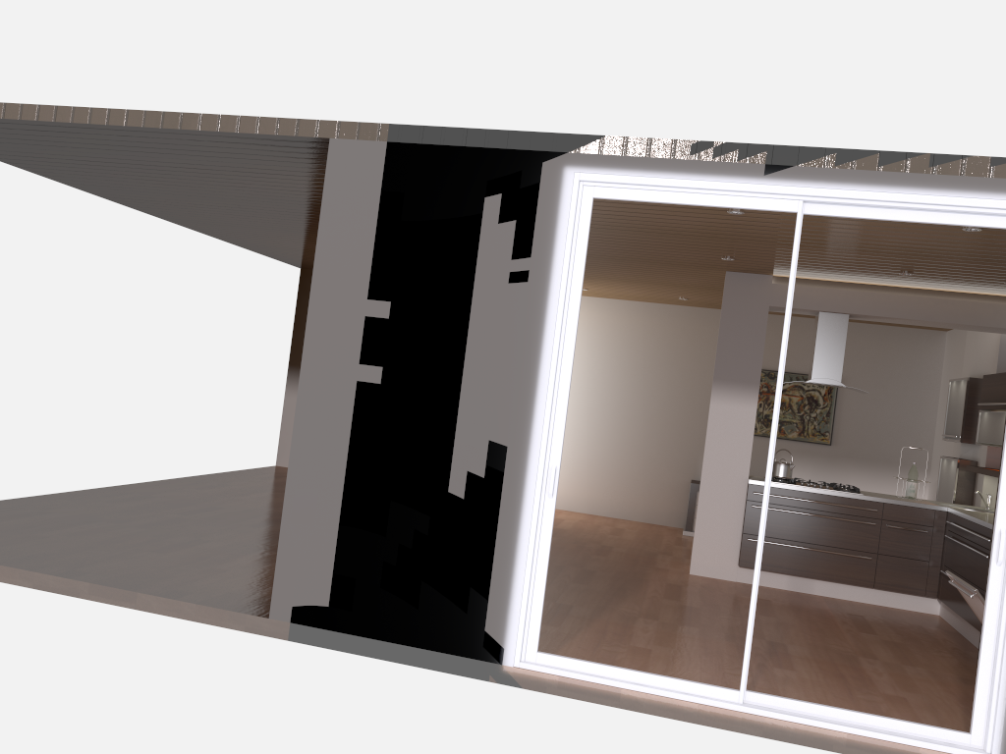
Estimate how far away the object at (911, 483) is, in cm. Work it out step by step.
Endpoints: (914, 462), (910, 498)
Actual span: about 31.7 cm
Span in pixels = sqrt((914 - 910)^2 + (498 - 462)^2) = 36 px
Focal length: about 870 px
Depth = focal length * actual span / span in pixels = 870 * 31.7 / 36 = 766.1 cm
